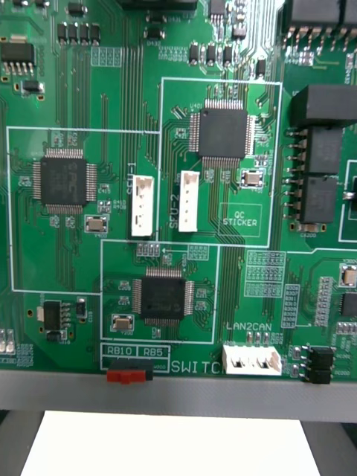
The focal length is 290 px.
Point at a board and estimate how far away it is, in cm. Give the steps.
Pixel: (81, 277)
Edge pixels: (178, 9), (178, 375)
Size in the image = 375 - 9 = 366 px
Real size ≈ 8.0 cm
Depth = focal length · real size / size in the image = 290 · 8.0 / 366 = 6.3 cm
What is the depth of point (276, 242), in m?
0.065
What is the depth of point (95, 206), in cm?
6.4
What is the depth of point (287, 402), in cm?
7.0
